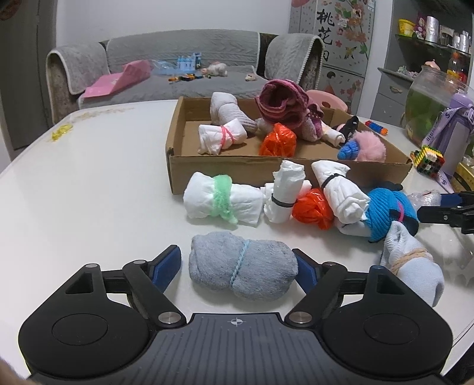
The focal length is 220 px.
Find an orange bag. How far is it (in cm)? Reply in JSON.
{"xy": [280, 142], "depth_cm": 23.6}
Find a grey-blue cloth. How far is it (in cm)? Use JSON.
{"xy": [260, 270], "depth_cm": 11.8}
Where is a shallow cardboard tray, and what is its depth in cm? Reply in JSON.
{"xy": [240, 162], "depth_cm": 19.8}
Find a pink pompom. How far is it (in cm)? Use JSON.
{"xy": [372, 149], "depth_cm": 26.8}
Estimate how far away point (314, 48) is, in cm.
92.9
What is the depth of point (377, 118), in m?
1.219
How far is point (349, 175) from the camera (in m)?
0.221
